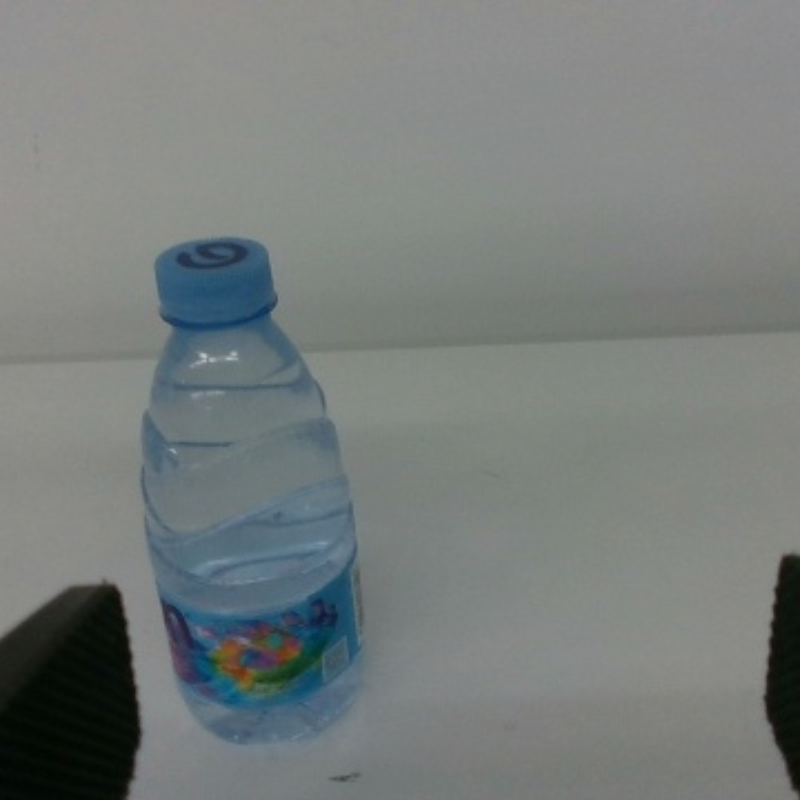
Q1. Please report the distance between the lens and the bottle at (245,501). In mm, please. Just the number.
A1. 289

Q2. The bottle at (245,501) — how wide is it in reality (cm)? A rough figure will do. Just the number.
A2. 6

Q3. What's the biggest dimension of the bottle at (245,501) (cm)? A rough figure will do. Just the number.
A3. 16

